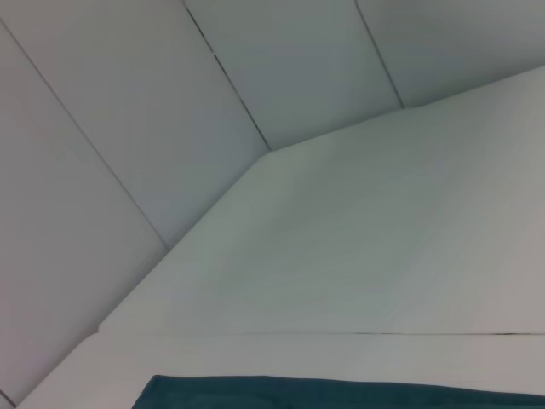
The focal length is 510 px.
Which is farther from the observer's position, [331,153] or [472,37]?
[331,153]

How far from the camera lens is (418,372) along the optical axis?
16.79 inches

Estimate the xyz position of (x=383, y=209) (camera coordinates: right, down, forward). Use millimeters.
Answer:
(144, 3, 696)

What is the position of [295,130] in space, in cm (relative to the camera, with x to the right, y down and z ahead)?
(4.1, -17.3, 117.6)

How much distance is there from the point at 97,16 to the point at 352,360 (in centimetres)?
79.4

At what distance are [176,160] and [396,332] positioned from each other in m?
0.705

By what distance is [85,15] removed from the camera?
94.2cm

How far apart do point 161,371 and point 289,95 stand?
0.670 m

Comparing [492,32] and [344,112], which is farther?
[344,112]

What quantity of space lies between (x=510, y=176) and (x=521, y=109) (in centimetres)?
17.7

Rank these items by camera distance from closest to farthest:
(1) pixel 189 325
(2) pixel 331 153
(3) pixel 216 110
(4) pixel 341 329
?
(4) pixel 341 329
(1) pixel 189 325
(2) pixel 331 153
(3) pixel 216 110

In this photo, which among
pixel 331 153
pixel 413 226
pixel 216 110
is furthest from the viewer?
pixel 216 110

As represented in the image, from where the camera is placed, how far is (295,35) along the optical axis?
100.7cm

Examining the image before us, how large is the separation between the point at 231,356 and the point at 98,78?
611 mm

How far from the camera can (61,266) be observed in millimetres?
884

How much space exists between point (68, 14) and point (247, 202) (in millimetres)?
465

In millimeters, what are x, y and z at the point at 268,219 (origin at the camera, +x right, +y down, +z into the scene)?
(-15, 22, 885)

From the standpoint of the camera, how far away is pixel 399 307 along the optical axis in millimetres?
508

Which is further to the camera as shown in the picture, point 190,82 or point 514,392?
point 190,82

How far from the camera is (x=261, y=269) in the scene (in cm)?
73.7

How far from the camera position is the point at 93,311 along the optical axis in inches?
36.15

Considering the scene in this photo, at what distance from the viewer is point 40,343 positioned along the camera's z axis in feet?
2.786

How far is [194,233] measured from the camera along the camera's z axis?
1.038 meters
